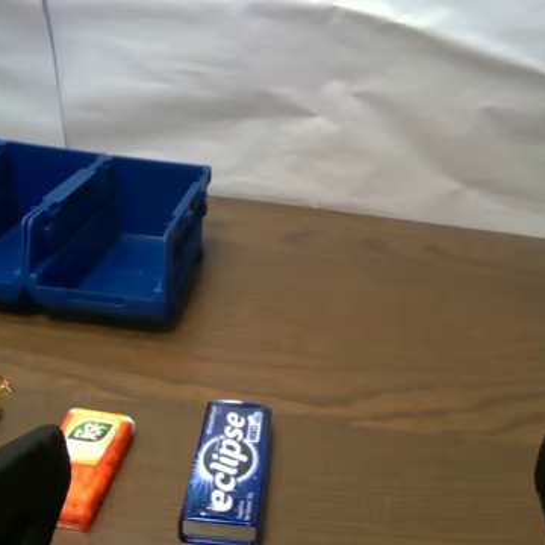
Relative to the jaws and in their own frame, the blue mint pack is 0.041 m left, 0.133 m down and 0.102 m forward.
